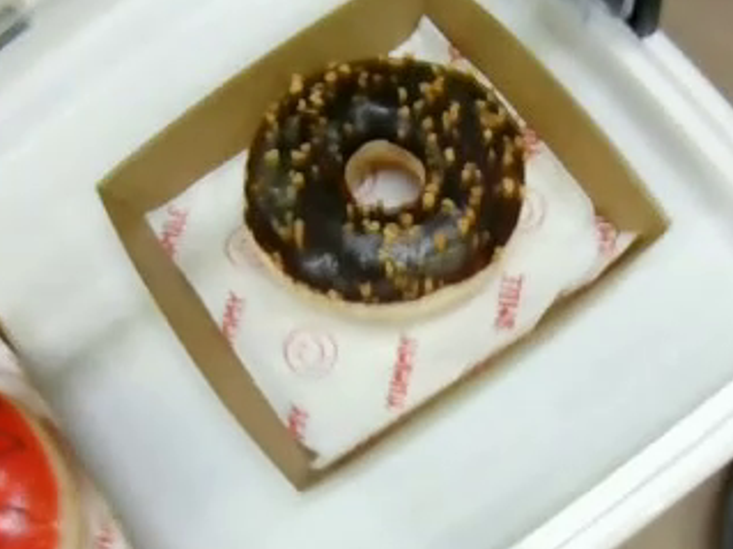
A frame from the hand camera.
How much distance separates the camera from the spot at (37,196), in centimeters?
The spot at (37,196) sits about 31.8 cm away.
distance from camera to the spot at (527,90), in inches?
Looks like 11.2 in.
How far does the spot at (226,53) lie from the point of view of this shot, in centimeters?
It's about 32.6 cm away.
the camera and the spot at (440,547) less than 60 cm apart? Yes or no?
yes
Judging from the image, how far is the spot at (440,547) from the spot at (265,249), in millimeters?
It's about 112 mm.
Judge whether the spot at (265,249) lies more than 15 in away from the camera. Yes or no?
no
